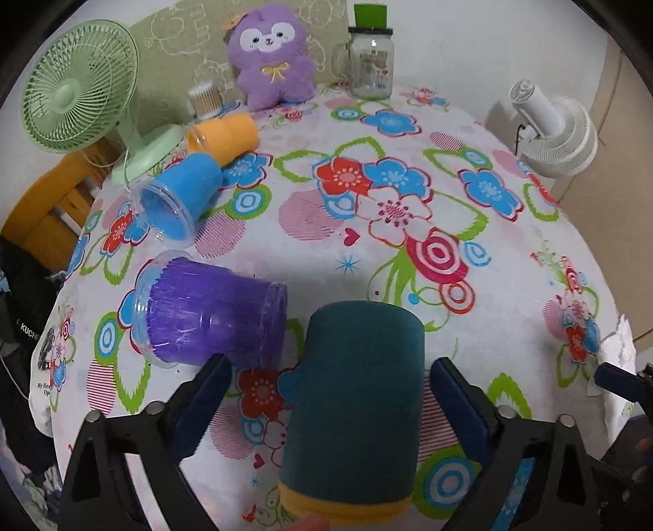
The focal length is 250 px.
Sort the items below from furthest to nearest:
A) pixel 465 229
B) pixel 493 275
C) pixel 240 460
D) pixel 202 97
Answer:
pixel 202 97, pixel 465 229, pixel 493 275, pixel 240 460

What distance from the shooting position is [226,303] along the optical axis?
120 mm

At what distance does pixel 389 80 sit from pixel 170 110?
17.20 inches

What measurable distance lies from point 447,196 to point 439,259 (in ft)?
0.268

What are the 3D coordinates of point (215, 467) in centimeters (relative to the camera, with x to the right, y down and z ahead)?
(-7.8, 12.5, 12.6)

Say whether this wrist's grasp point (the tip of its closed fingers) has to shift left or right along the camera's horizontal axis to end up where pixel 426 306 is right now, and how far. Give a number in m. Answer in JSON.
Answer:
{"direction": "right", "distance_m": 0.070}

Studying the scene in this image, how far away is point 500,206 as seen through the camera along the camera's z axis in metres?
0.213

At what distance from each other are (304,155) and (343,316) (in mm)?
226

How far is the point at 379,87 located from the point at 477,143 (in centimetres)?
18.5

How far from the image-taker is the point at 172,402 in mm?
70

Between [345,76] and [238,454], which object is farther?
[345,76]

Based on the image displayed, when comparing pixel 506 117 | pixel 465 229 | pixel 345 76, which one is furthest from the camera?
pixel 506 117

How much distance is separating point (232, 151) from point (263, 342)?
233mm

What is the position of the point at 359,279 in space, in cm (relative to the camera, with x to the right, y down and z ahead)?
(2.2, -0.4, 18.4)

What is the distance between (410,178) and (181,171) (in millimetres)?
225

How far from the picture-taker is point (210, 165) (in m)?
0.210

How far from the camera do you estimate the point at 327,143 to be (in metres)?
0.275

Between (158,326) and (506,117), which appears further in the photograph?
(506,117)

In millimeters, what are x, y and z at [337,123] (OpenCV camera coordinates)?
(13, -225, 300)

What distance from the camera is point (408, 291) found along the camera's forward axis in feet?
0.581

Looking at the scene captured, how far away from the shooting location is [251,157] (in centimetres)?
27.4

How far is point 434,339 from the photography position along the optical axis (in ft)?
0.521

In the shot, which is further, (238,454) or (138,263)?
(138,263)

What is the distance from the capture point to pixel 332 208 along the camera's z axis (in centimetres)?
21.9

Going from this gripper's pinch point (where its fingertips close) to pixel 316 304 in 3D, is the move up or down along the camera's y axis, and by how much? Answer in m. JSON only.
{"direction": "up", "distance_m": 0.021}

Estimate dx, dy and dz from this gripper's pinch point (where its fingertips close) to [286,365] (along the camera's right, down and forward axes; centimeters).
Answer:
(-2.8, 1.8, 2.8)

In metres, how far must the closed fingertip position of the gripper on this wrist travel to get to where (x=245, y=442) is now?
0.088
